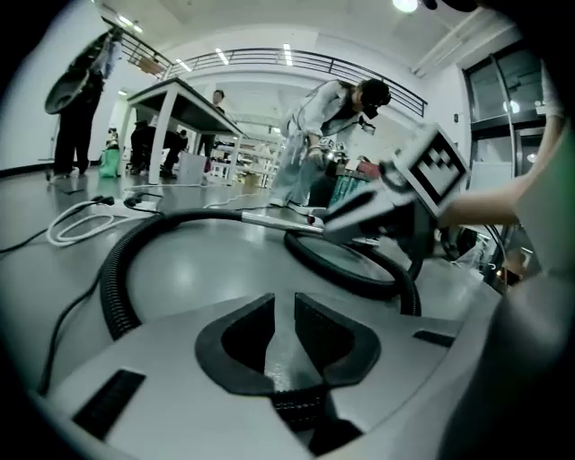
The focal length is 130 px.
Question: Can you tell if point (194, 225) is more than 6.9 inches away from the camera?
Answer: Yes

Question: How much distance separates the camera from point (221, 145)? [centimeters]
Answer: 258.7 centimeters

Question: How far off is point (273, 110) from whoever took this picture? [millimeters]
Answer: 3254 millimeters

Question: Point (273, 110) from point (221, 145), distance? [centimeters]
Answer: 202.8 centimeters

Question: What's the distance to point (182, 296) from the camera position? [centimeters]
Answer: 15.9 centimeters

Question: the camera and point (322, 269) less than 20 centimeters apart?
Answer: No

